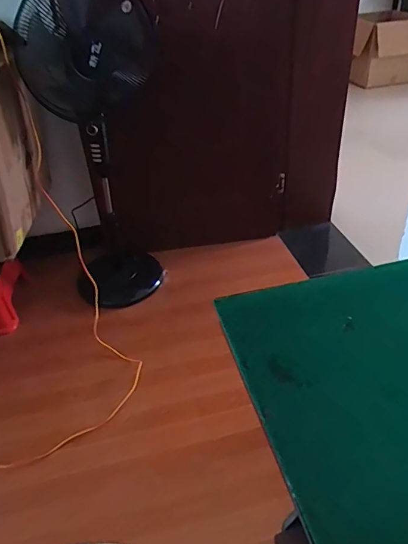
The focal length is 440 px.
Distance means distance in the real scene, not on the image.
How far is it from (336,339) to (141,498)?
91.1 centimetres

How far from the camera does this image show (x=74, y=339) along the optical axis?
1678 mm

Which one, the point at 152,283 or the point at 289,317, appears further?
the point at 152,283

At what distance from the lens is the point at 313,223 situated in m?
2.063

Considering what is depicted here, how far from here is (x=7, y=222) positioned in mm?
1214

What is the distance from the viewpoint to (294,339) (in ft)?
1.820

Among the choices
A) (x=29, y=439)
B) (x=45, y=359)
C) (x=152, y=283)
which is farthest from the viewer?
(x=152, y=283)

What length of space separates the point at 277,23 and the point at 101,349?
1360 millimetres

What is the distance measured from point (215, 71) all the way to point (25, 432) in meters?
1.431

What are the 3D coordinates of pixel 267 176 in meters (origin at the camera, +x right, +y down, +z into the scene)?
(0.294, -0.444, 2.022)

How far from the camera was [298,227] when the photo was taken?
2.076 m

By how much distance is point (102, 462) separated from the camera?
1.244 meters

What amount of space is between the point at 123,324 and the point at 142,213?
0.453 meters

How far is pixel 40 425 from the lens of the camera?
1296mm

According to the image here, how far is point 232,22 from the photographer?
1546 millimetres

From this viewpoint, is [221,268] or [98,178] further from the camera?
[221,268]

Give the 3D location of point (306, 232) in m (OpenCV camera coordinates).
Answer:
(0.484, -0.185, 2.074)

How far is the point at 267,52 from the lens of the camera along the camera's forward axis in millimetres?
1671

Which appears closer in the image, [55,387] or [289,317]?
[289,317]

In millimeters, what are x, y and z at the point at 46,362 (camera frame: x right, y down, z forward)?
(-577, 332, 1606)

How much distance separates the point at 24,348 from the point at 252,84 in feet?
4.499

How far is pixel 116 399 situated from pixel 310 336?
0.964 meters

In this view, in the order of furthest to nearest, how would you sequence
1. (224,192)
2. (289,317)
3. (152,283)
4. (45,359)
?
(224,192) → (152,283) → (45,359) → (289,317)
